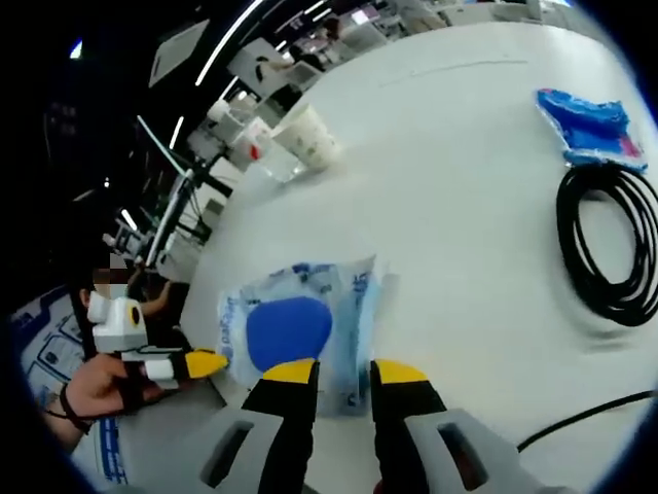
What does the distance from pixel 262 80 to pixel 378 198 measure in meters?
3.16

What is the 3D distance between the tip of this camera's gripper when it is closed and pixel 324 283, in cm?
6.1

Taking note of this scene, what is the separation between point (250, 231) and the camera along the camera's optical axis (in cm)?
33.7

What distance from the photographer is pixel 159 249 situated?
39.7cm

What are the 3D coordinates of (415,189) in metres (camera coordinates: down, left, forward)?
(-0.057, -0.065, 0.170)

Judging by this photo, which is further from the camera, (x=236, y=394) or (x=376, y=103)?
(x=376, y=103)

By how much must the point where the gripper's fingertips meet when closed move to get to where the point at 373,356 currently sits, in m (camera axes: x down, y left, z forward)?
(0.011, -0.012, 0.005)

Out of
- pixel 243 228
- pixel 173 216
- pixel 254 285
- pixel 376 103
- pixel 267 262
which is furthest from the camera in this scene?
pixel 173 216

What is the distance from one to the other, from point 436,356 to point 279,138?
0.873 feet

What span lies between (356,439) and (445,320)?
10.0 centimetres

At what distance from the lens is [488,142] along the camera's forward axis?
14.1 cm

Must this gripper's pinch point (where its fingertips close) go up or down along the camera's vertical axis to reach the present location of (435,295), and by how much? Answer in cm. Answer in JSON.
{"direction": "up", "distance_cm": 3.1}

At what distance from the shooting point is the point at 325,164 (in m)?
0.27

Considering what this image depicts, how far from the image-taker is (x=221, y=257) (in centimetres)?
37.7

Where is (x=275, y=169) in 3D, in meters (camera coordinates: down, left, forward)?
(-0.134, 0.098, 0.304)

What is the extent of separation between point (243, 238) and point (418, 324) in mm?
315

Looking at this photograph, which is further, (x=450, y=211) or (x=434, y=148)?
(x=434, y=148)

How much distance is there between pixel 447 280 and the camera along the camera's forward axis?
0.410 feet

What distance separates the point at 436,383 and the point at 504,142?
19.7 cm

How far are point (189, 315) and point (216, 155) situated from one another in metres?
5.00

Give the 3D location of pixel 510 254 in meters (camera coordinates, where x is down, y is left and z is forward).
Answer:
(-0.001, -0.106, 0.104)

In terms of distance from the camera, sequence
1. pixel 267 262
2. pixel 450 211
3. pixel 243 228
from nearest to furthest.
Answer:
pixel 450 211, pixel 267 262, pixel 243 228

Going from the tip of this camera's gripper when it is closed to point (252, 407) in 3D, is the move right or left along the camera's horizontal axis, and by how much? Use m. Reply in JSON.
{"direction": "left", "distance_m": 0.041}

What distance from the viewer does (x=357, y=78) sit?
43.9cm

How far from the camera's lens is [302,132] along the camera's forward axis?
22.1 cm

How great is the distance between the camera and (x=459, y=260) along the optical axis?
0.12m

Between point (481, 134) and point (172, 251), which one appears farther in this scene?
point (172, 251)
